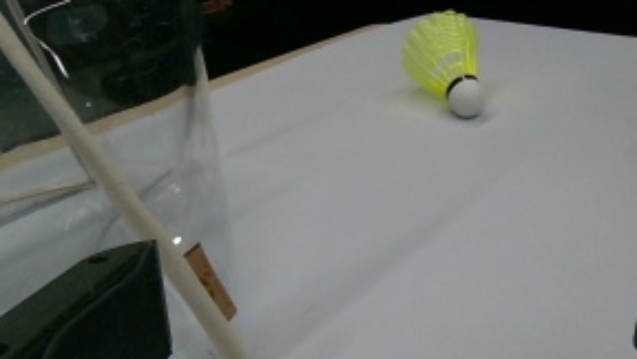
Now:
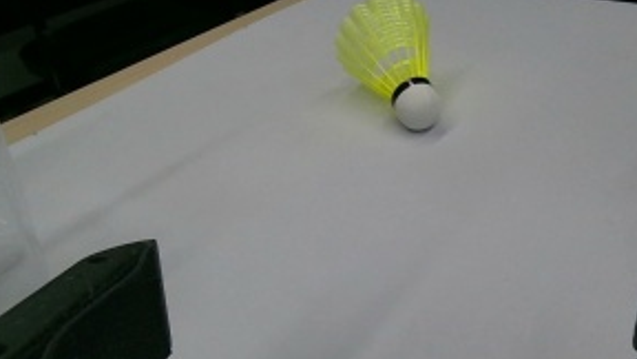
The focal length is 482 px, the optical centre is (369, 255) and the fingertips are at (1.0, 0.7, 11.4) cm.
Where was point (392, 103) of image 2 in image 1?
[447, 94]
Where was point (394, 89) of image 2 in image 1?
[449, 84]
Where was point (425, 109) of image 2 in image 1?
[473, 99]
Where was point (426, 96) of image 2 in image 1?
[474, 88]
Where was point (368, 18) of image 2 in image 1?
[430, 31]
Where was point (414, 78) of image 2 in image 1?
[466, 75]
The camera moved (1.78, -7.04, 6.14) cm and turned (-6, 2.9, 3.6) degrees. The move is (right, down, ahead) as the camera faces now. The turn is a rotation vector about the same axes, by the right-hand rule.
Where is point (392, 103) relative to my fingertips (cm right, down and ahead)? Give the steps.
Match in image 1: (447, 94)
Lens distortion: small
With the camera's turn undone = (447, 94) rotated by (6, -2.9, -3.6) degrees = (413, 33)
Shift in y = 33 − 103 = -70 px
Pixels from centre = 33 − 255 = -222 px
Depth = (focal length × move down − pixels from centre × move ahead) / shift = (482 × (-7.04) − (-222) × 6.14) / (-70) = (-3393.28 − (-1363.08)) / (-70) = -2030.2 / (-70) = 29.0 cm
Right of the camera = (x − centre x) × depth / focal length = (392 − 369) × 29.0 / 482 = 1.4 cm
Down from the camera = (y − centre y) × depth / focal length = (103 − 255) × 29.0 / 482 = -9.1 cm
Offset = (right, down, depth) − fingertips = (1.4, -9.1, 29.0) − (1.0, 0.7, 11.4) = (0.4, -9.8, 17.6) cm
Would the fingertips close on that exact spot? no
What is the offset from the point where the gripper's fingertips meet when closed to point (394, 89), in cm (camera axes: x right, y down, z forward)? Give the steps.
Match in image 1: (449, 84)
Lens distortion: small
With the camera's turn undone = (449, 84) rotated by (6, -2.9, -3.6) degrees = (414, 22)
Shift in y = 22 − 89 = -67 px
Pixels from centre = 22 − 255 = -233 px
Depth = (focal length × move down − pixels from centre × move ahead) / shift = (482 × (-7.04) − (-233) × 6.14) / (-67) = (-3393.28 − (-1430.62)) / (-67) = -1962.66 / (-67) = 29.3 cm
Right of the camera = (x − centre x) × depth / focal length = (394 − 369) × 29.3 / 482 = 1.5 cm
Down from the camera = (y − centre y) × depth / focal length = (89 − 255) × 29.3 / 482 = -10.1 cm
Offset = (right, down, depth) − fingertips = (1.5, -10.1, 29.3) − (1.0, 0.7, 11.4) = (0.5, -10.8, 17.9) cm
Would the fingertips close on that exact spot? no
